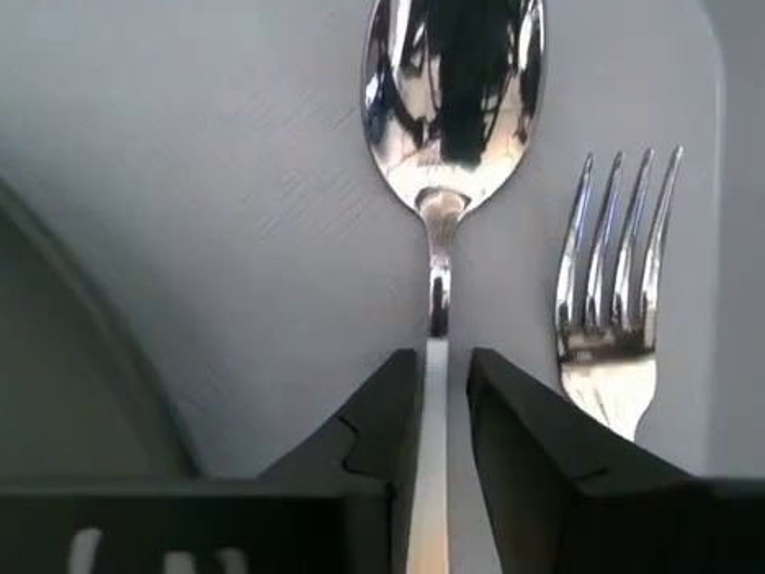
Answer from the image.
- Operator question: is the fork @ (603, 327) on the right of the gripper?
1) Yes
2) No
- 1
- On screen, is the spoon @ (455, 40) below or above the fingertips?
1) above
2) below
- 1
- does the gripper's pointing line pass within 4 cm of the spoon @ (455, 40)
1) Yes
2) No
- 2
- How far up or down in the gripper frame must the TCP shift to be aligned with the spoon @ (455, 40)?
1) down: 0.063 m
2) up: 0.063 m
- 2
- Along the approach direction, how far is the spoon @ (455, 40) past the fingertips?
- 0.006 m
